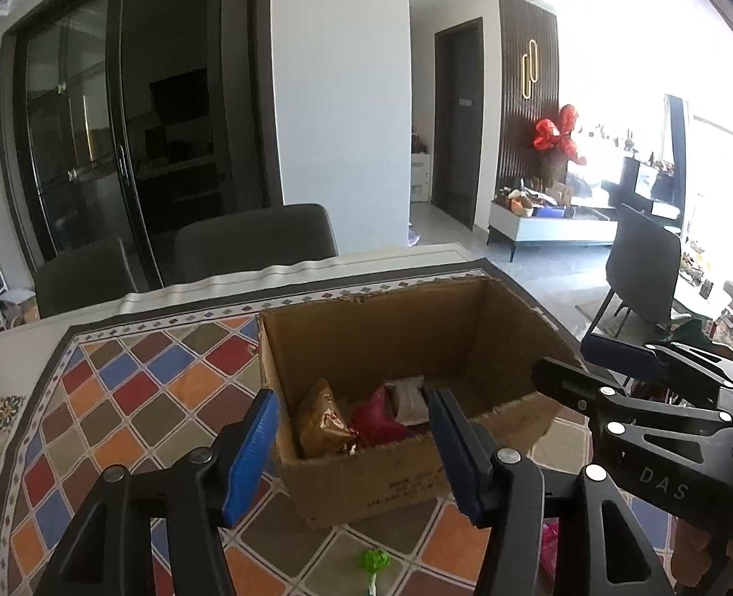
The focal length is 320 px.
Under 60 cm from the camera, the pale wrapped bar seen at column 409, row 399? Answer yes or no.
Yes.
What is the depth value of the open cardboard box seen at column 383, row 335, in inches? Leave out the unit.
12.0
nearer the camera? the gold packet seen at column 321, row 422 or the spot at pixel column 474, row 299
gold packet seen at column 321, row 422
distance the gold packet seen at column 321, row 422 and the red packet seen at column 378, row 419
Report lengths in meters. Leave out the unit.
0.056
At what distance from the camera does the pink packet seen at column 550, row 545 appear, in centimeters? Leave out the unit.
18.4
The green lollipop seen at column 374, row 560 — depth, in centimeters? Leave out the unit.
18.8
